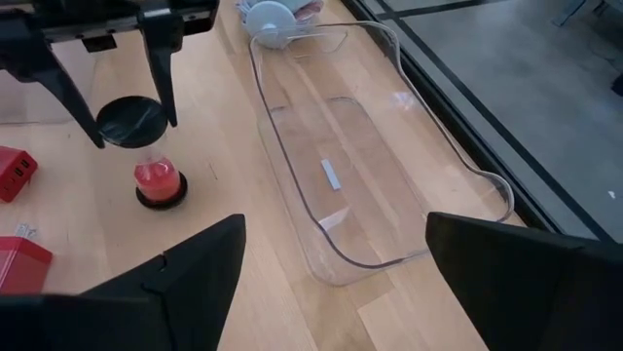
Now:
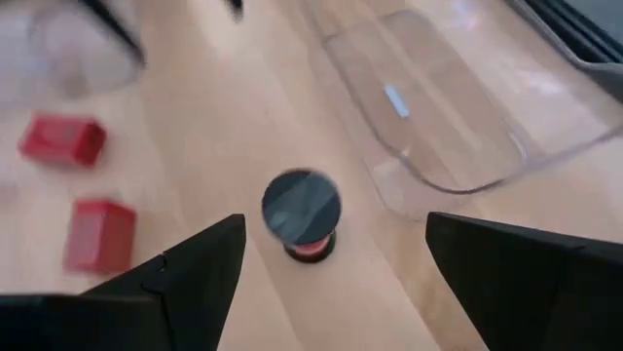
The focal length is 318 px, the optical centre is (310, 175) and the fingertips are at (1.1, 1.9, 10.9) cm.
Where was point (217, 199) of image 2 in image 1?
[144, 248]
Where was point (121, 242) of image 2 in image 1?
[31, 284]
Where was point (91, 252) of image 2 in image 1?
out of view
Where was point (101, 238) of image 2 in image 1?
[6, 277]
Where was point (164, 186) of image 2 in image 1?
[91, 229]
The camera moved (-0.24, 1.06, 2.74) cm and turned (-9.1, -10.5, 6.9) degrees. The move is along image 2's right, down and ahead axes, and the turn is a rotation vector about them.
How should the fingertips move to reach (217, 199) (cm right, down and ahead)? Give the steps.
In image 1: (144, 248)
Lens distortion: small
With the camera's turn undone = (144, 248) rotated by (9.1, 10.5, -6.9) degrees = (221, 207)
Disparity in y = 207 - 199 = 8 px, too small to triangulate
Depth ~ 29.6 cm
Right of the camera = (x - centre x) * depth / focal length = (217 - 310) * 29.6 / 318 = -8.7 cm
Down from the camera = (y - centre y) * depth / focal length = (199 - 175) * 29.6 / 318 = 2.2 cm
Offset = (right, down, depth) - fingertips = (-8.7, 2.2, 29.6) - (1.1, 1.9, 10.9) = (-9.8, 0.3, 18.7) cm
If I closed now, would that point be between the fingertips? no
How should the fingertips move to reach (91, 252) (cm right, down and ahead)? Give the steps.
In image 1: out of view, so can't triangulate
Depth ~ 23.7 cm
Right of the camera ~ -16.6 cm
Down from the camera ~ 5.8 cm
Offset = (right, down, depth) - fingertips = (-16.6, 5.8, 23.7) - (1.1, 1.9, 10.9) = (-17.7, 3.9, 12.8) cm
If I closed now, would that point be between the fingertips? no
